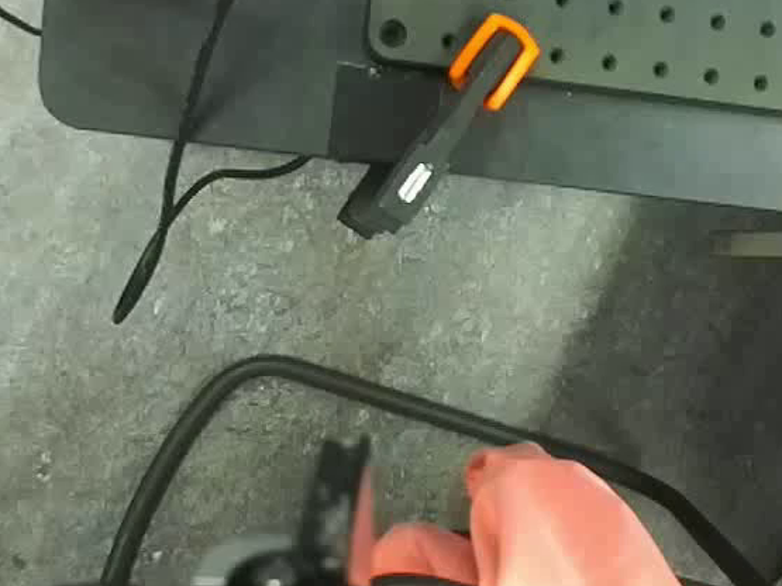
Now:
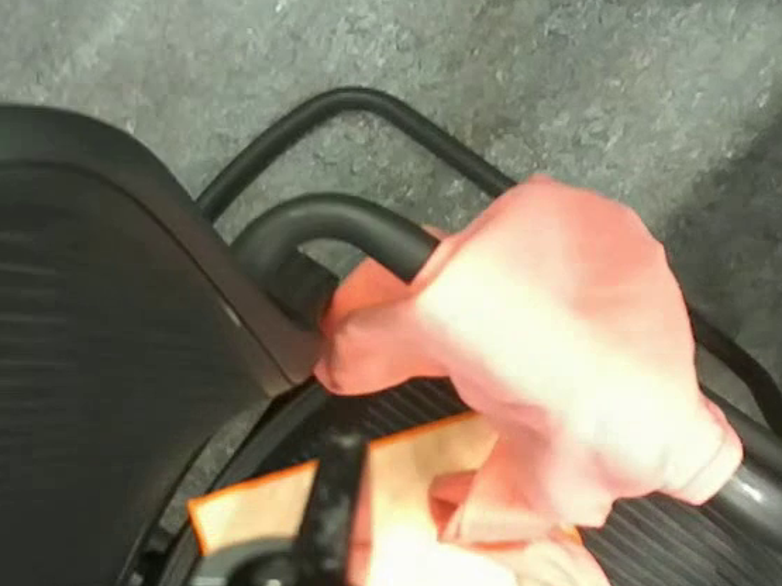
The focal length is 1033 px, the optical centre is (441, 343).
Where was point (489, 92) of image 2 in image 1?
[367, 325]
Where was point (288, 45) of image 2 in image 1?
[174, 340]
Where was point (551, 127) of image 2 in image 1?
[429, 338]
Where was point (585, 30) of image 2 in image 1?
[433, 249]
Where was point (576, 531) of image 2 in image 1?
out of view
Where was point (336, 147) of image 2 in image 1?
[244, 415]
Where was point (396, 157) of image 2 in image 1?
[302, 406]
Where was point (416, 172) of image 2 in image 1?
[323, 414]
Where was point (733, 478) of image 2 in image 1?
out of view
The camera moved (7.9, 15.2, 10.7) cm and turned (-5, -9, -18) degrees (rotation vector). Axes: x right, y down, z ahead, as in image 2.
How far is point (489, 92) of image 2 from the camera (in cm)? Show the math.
In image 1: (367, 325)
Lens distortion: small
With the camera's turn undone = (367, 325) rotated by (5, 9, 18) degrees = (551, 239)
Parallax in y = 239 − 92 = 147 px
Pixels from centre = 239 − 343 = -104 px
Depth = (focal length × move down − pixels from centre × move ahead) / parallax = (1033 × 15.2 − (-104) × 10.7) / 147 = (15701.6 − (-1112.8)) / 147 = 16814.4 / 147 = 114.4 cm
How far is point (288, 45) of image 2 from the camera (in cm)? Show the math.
In image 1: (174, 340)
Lens distortion: small
With the camera's turn undone = (174, 340) rotated by (5, 9, 18) degrees = (365, 196)
Parallax in y = 196 − 45 = 151 px
Pixels from centre = 196 − 343 = -147 px
Depth = (focal length × move down − pixels from centre × move ahead) / parallax = (1033 × 15.2 − (-147) × 10.7) / 151 = (15701.6 − (-1572.9)) / 151 = 17274.5 / 151 = 114.4 cm
